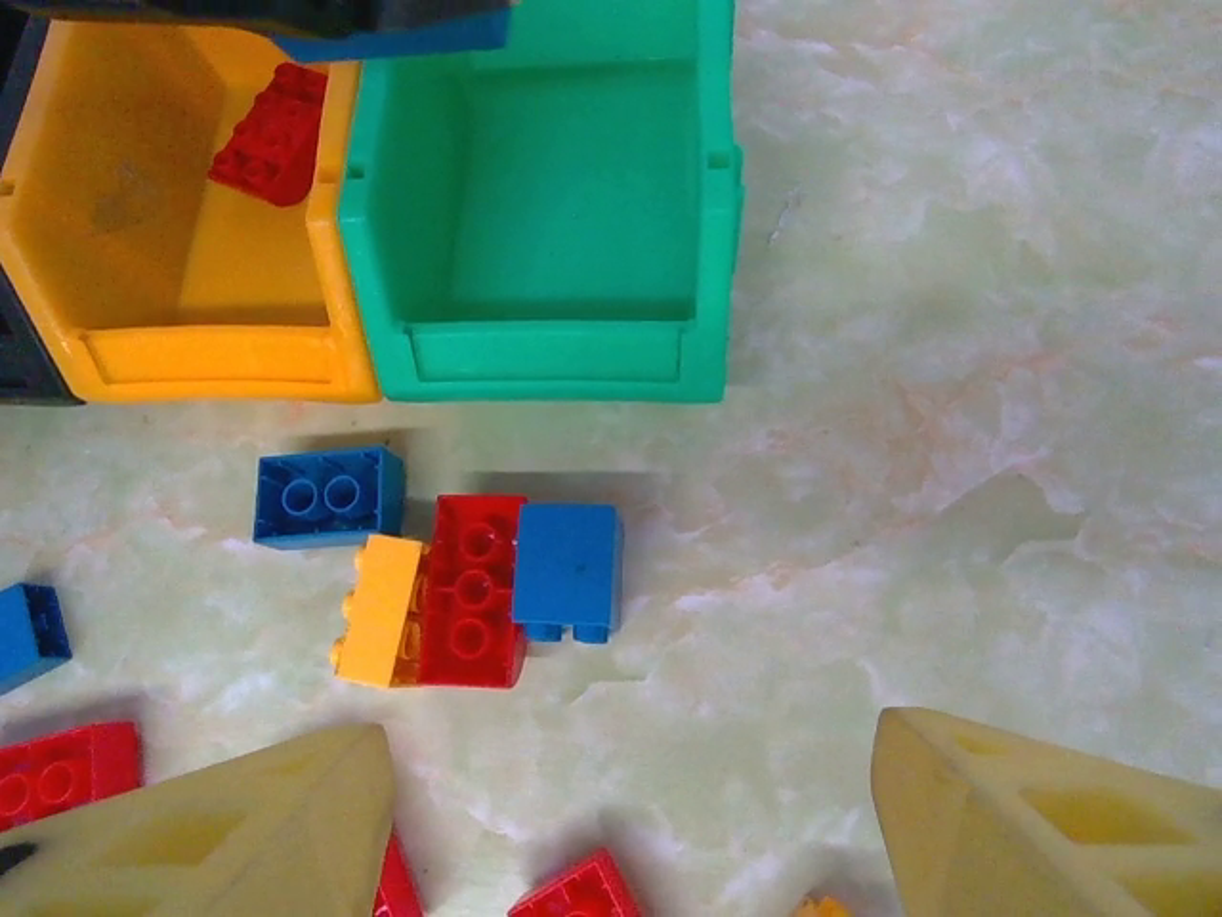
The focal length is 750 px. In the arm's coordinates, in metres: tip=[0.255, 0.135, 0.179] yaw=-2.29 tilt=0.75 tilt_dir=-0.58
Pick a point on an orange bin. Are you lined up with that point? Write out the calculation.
Orange bin: at (167, 285)
Where the gripper would land if it went straight down: (692, 717)
Gap right in the image ≈ -0.210 m
Gap up in the image ≈ 0.175 m
Image right, in the arm's axes = (cos(yaw), sin(yaw)) = (cos(-2.29), sin(-2.29)) = (-0.659, -0.752)
Image up, in the arm's axes = (-sin(yaw), cos(yaw)) = (0.752, -0.659)
Move = gap right × image right + gap up × image up = -0.210 × (-0.659, -0.752) + 0.175 × (0.752, -0.659) = (0.270, 0.043) m
New position = tip + move = (0.255, 0.135) + (0.270, 0.043) = (0.525, 0.178) m
Distance to move = √(0.270² + 0.043²) = 0.273 m
Lined up (within 0.02 m)? 0.273 ≥ 0.02, so no
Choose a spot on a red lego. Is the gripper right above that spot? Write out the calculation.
Red lego: at (270, 153)
Where the gripper would land if it went straight down: (692, 717)
Gap right in the image ≈ -0.164 m
Gap up in the image ≈ 0.226 m
Image right, in the arm's axes = (cos(yaw), sin(yaw)) = (cos(-2.29), sin(-2.29)) = (-0.659, -0.752)
Image up, in the arm's axes = (-sin(yaw), cos(yaw)) = (0.752, -0.659)
Move = gap right × image right + gap up × image up = -0.164 × (-0.659, -0.752) + 0.226 × (0.752, -0.659) = (0.278, -0.026) m
New position = tip + move = (0.255, 0.135) + (0.278, -0.026) = (0.533, 0.109) m
Distance to move = √(0.278² + (-0.026)²) = 0.279 m
Lined up (within 0.02 m)? 0.279 ≥ 0.02, so no
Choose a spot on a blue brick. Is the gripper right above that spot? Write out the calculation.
Blue brick: at (333, 497)
Where the gripper would land if it went straight down: (692, 717)
Gap right in the image ≈ -0.125 m
Gap up in the image ≈ 0.078 m
Image right, in the arm's axes = (cos(yaw), sin(yaw)) = (cos(-2.29), sin(-2.29)) = (-0.659, -0.752)
Image up, in the arm's axes = (-sin(yaw), cos(yaw)) = (0.752, -0.659)
Move = gap right × image right + gap up × image up = -0.125 × (-0.659, -0.752) + 0.078 × (0.752, -0.659) = (0.141, 0.043) m
New position = tip + move = (0.255, 0.135) + (0.141, 0.043) = (0.396, 0.178) m
Distance to move = √(0.141² + 0.043²) = 0.147 m
Lined up (within 0.02 m)? 0.147 ≥ 0.02, so no
